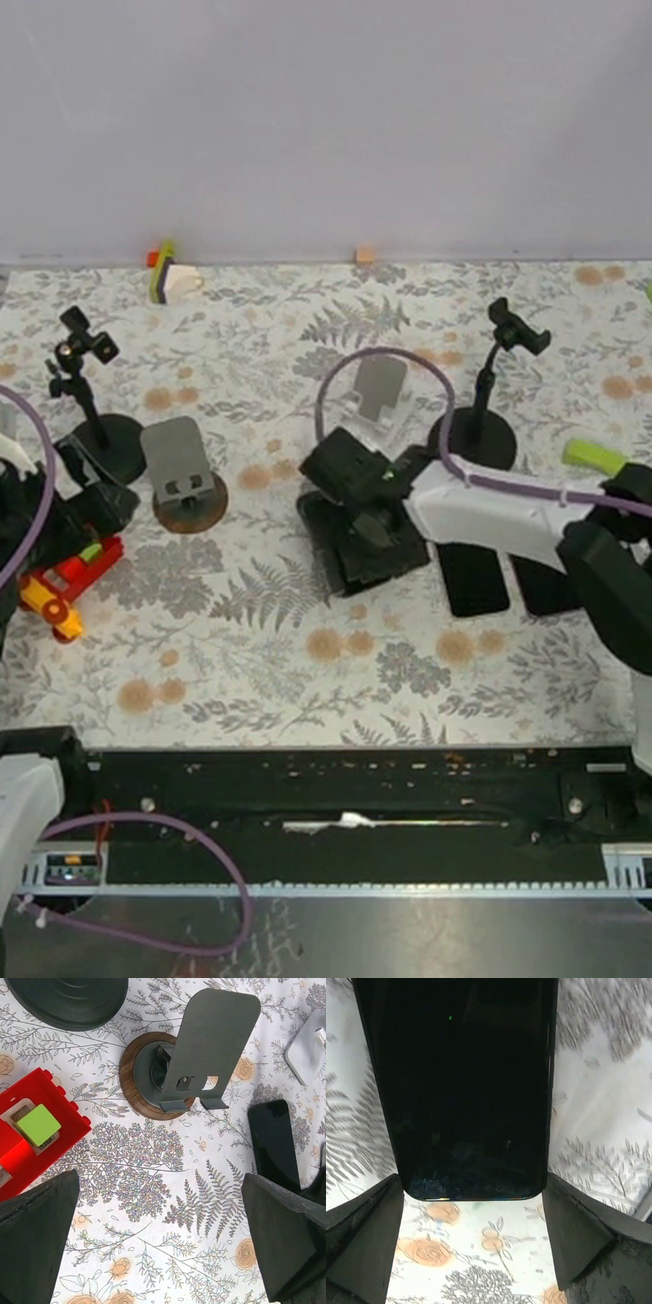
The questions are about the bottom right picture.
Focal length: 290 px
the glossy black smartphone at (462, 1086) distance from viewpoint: 5 in
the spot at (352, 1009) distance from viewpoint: 4 in
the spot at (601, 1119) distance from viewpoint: 5 in
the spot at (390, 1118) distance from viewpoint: 5 in
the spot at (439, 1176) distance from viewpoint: 5 in
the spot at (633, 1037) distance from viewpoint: 5 in
